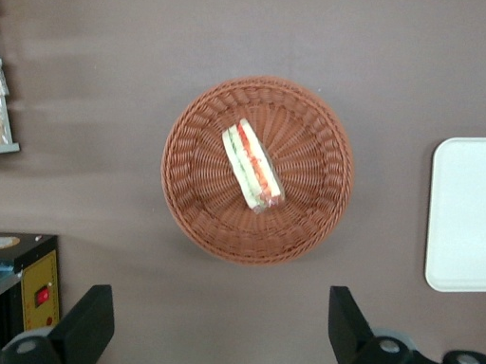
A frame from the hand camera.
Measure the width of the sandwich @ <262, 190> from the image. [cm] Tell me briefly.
Best guess: 5.4 cm.
